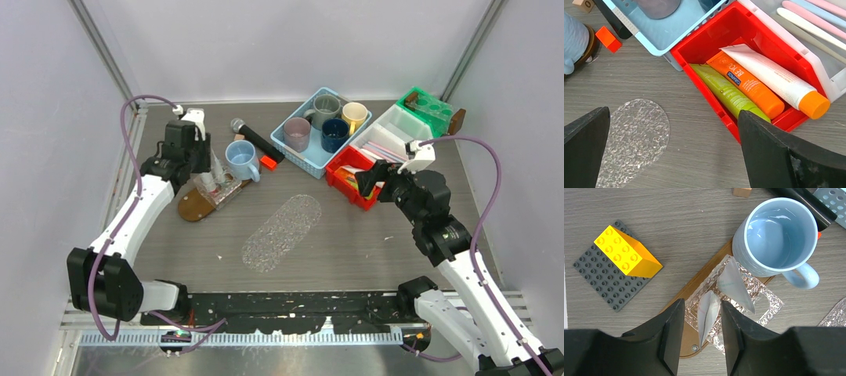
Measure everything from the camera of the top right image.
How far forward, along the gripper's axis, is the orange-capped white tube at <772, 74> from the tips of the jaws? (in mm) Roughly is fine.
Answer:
128 millimetres ahead.
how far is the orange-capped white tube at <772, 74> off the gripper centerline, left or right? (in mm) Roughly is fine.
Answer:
Estimate: 122 millimetres right.
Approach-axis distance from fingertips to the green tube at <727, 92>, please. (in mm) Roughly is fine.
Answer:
121 millimetres.
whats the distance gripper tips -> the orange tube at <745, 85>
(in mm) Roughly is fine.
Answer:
roughly 211 millimetres
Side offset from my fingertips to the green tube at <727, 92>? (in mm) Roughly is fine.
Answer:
69 millimetres right, more or less.
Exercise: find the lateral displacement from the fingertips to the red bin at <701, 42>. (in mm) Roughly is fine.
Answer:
Roughly 40 millimetres right for the red bin at <701, 42>.
